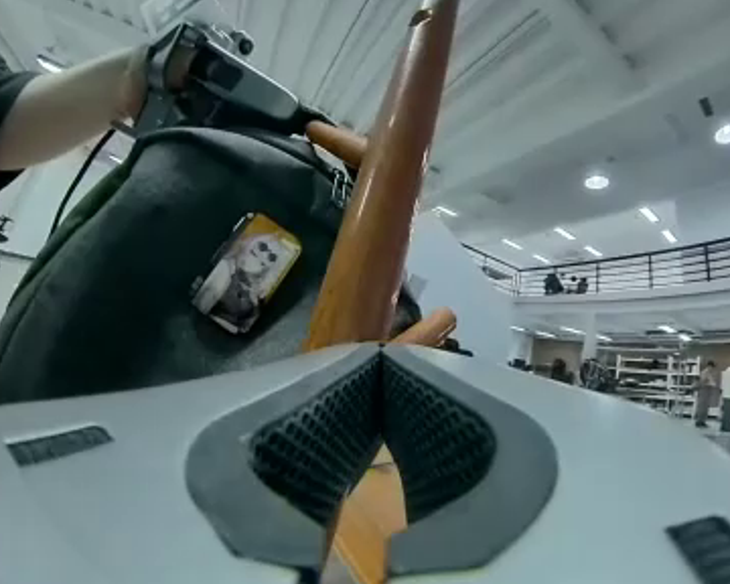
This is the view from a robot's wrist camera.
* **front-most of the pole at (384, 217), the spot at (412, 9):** the pole at (384, 217)
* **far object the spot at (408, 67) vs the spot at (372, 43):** the spot at (372, 43)
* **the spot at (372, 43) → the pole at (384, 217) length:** 1.94 metres
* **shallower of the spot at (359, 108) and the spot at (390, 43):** the spot at (390, 43)
